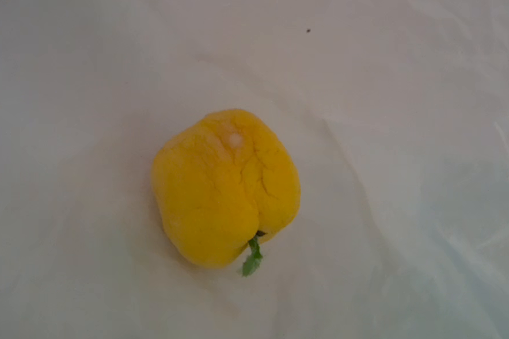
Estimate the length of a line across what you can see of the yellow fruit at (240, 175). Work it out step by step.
Real size ~ 6.4 cm
Endpoints: (162, 225), (284, 148)
Size in pixels = sqrt((284 - 162)**2 + (225 - 148)**2) = 144 px
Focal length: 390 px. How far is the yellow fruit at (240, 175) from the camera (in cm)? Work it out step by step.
Distance = focal length * real size / size in pixels = 390 * 6.4 / 144 = 17.3 cm
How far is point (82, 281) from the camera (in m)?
0.16
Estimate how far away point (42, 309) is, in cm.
14.5
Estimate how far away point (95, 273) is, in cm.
16.2
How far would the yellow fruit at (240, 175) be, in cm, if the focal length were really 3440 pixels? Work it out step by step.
Distance = focal length * real size / size in pixels = 3440 * 6.4 / 144 = 152.9 cm
